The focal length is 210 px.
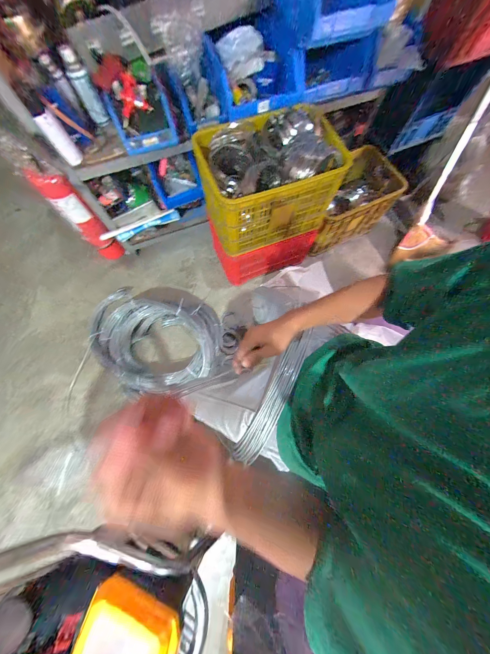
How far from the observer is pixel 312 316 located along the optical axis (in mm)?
425

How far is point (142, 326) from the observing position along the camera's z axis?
121.2 centimetres

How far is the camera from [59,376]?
1225 mm

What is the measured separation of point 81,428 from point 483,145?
9.188 ft

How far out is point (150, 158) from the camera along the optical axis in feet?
3.041

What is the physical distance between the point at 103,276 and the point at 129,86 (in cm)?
100.8

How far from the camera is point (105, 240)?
1.174 metres

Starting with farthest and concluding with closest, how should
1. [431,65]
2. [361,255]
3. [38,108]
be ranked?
[361,255] → [431,65] → [38,108]

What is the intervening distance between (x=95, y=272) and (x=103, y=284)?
0.305 ft

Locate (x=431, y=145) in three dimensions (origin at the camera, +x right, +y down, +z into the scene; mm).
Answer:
(1088, -1057, 1232)

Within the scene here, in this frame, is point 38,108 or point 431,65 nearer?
point 38,108

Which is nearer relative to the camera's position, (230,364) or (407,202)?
(230,364)

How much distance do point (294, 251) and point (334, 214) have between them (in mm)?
341

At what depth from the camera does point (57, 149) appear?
768 mm

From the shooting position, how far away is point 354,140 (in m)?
1.267

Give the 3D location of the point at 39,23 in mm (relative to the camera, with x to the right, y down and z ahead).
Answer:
(-640, -946, 657)

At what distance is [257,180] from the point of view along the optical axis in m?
0.903

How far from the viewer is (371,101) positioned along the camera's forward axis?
104.7cm

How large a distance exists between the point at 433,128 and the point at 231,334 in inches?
61.62

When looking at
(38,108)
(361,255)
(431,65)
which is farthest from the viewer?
(361,255)

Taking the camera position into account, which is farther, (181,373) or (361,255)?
(361,255)

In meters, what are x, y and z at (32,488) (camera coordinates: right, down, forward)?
(-1.065, 0.810, 1.059)

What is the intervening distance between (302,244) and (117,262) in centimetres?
123.7
